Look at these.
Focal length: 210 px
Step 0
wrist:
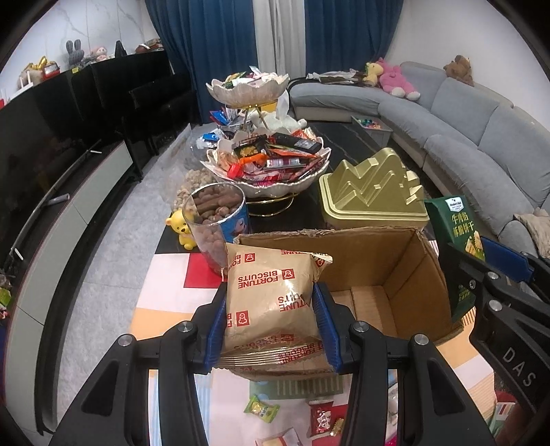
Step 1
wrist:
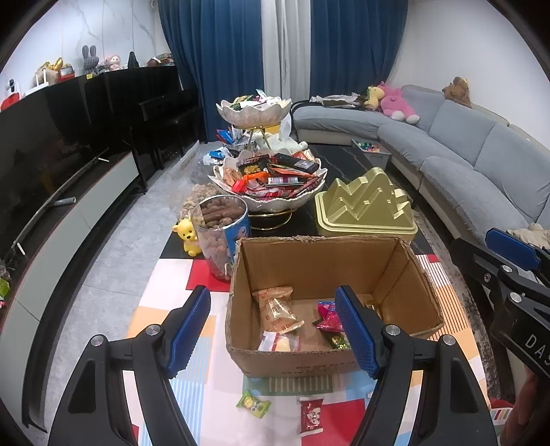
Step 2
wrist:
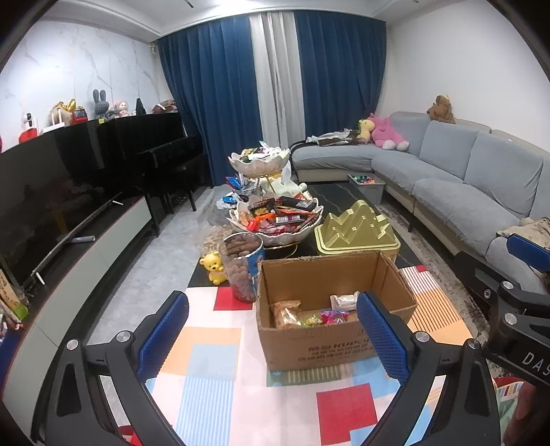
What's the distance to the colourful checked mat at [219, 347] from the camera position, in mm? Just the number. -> 380
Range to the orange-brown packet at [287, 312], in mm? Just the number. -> 384
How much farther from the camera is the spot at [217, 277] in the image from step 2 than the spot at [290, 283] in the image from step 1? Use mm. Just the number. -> 213
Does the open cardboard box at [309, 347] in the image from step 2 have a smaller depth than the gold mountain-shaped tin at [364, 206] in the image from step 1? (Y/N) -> Y.
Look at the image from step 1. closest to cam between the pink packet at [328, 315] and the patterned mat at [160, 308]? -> pink packet
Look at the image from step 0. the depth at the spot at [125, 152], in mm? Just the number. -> 1193
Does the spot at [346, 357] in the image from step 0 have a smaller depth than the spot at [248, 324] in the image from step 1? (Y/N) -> Y.
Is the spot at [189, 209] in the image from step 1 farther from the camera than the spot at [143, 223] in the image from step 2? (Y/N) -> N.
